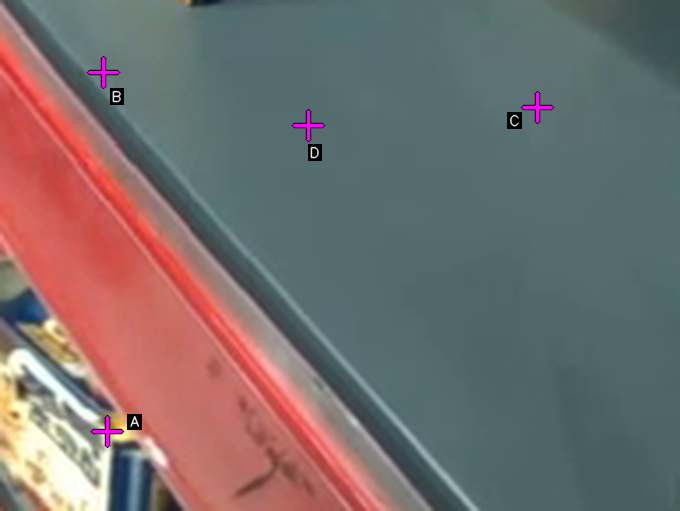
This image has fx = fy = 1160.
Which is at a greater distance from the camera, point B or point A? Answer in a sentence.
Seen from the camera, of point B and point A the further one is point A.

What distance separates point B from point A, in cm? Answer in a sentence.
Going straight from point B to point A covers 21.2 centimeters.

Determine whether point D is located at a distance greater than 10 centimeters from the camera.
yes

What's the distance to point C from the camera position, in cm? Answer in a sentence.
The z-distance from the camera to point C is 27.0 centimeters.

